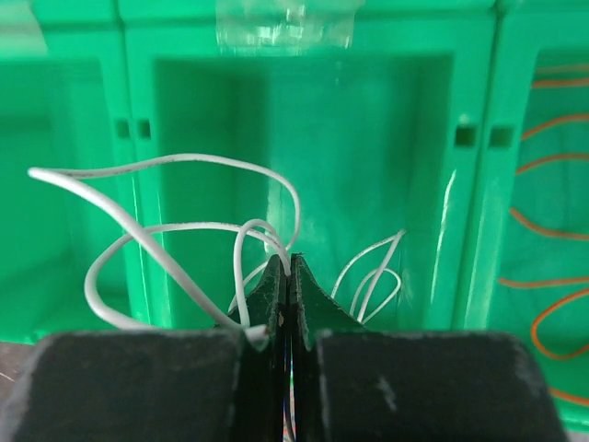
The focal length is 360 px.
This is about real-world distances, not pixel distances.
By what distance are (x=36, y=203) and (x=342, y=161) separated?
18.8 cm

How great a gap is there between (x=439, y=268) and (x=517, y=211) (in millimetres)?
91

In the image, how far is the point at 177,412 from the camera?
3.0 centimetres

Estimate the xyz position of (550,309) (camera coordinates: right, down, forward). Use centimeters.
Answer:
(13.9, 4.8, 19.2)

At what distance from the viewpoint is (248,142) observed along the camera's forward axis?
20.3cm

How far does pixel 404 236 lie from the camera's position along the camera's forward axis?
0.20 metres

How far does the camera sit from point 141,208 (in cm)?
14.2

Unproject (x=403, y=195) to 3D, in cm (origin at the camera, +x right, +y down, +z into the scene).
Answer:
(5.9, -1.4, 19.2)

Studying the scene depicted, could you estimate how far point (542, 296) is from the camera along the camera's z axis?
194 millimetres

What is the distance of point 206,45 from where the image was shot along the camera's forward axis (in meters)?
0.12

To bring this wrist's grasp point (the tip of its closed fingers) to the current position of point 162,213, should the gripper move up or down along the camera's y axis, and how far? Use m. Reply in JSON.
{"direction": "up", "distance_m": 0.022}

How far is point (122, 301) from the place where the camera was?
0.813ft

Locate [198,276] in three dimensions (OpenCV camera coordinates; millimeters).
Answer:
(-46, 27, 175)

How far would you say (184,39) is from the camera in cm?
12.0

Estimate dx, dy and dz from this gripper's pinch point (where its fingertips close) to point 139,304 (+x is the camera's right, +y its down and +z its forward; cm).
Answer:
(-6.4, 1.8, 0.5)

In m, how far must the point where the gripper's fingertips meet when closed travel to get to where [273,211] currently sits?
0.07

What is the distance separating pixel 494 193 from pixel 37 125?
0.24 m

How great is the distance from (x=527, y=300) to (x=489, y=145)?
0.13m

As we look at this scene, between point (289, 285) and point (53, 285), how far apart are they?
0.657 ft

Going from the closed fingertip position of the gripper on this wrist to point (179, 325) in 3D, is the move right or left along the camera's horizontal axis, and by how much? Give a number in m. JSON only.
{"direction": "left", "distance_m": 0.048}

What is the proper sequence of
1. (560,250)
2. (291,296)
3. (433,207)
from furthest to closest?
(560,250) → (433,207) → (291,296)

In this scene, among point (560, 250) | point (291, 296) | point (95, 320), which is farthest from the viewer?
point (95, 320)

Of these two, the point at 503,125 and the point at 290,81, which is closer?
the point at 503,125

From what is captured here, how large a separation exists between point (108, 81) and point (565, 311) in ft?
0.81

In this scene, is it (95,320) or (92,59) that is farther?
(95,320)

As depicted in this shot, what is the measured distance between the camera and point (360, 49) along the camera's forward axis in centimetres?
11.2

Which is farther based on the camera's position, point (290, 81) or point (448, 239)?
point (290, 81)
